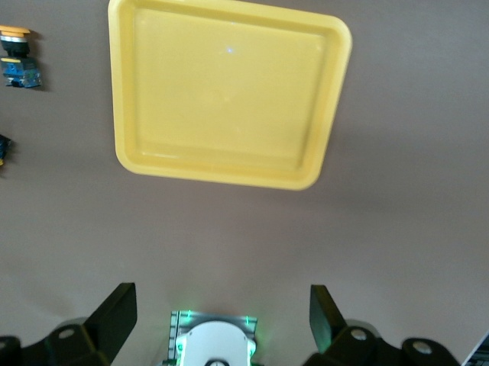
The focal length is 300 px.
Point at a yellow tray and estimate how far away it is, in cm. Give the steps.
Pixel: (226, 85)
Edges: (112, 79), (337, 102)
Size in the image = √((337 − 112)² + (102 − 79)²) = 226 px
True size ≈ 33.0 cm
Distance from the camera = focal length × true size / size in the image = 300 × 33.0 / 226 = 43.8 cm
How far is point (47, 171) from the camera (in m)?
0.504
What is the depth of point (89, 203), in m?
0.532
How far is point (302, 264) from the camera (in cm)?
60.8
